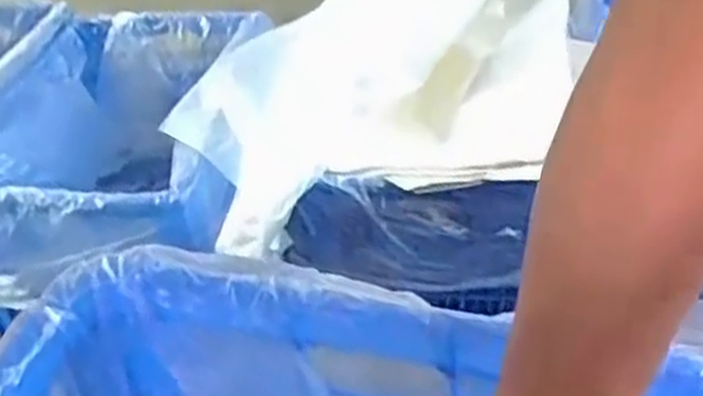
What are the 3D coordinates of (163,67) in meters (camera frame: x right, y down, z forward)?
(-0.299, -0.208, 1.336)

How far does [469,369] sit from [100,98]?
103.2 cm

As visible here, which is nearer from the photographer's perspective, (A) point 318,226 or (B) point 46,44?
(A) point 318,226

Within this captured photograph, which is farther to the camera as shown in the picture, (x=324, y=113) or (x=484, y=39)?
(x=324, y=113)

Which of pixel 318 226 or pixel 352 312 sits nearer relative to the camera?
pixel 352 312

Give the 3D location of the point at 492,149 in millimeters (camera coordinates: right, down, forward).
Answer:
(176, -61, 1049)

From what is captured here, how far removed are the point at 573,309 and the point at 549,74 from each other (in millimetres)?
710

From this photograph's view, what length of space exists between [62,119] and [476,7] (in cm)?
65.0

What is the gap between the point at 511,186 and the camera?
0.917 metres

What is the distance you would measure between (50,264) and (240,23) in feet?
1.619

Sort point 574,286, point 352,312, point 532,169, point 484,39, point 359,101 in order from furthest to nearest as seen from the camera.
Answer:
point 359,101 → point 484,39 → point 532,169 → point 352,312 → point 574,286

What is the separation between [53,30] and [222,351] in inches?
37.71

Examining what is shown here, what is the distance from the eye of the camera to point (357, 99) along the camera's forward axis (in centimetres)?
120.5

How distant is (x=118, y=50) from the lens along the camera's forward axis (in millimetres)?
1337

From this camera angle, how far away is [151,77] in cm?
133.7

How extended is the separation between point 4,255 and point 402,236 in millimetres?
479

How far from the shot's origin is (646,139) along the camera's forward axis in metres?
0.300

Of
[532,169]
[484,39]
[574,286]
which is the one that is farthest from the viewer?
[484,39]

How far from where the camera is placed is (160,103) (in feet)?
4.435

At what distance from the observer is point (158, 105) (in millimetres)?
1354

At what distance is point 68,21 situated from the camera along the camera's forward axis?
131.7 cm

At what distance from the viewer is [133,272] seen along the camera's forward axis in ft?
1.480

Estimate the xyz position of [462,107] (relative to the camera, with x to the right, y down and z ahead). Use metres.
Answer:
(0.135, -0.110, 1.017)
